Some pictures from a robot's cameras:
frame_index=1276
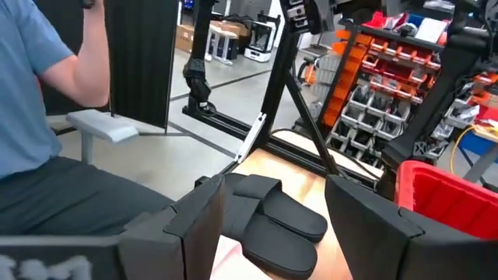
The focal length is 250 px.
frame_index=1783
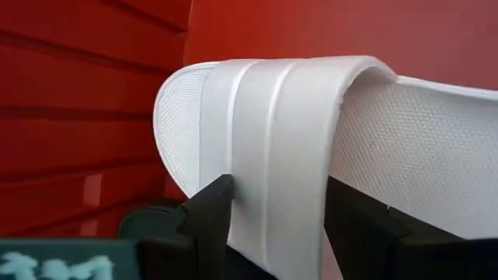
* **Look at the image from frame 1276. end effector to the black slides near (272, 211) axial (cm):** 31
